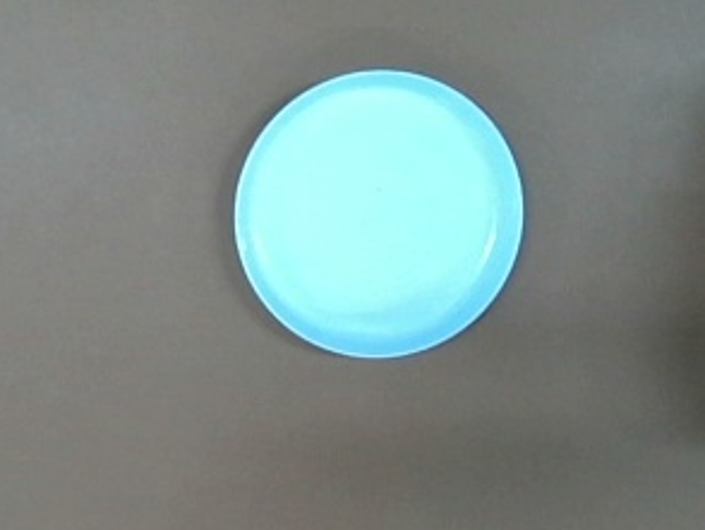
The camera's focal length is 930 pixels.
Operator: How far into the scene is the spot at pixel (531,384), counting from the camera?
Robot: 659 mm
Operator: what is distance of the spot at pixel (118,219) to the camera
Robot: 618 mm
Operator: Measure how far the spot at pixel (118,219) and the spot at pixel (499,327) are from each other.
Robot: 269 mm
Operator: depth of the spot at pixel (499,327)
Robot: 654 mm
Operator: What's the camera's distance to the spot at pixel (159,365)?
Robot: 629 mm
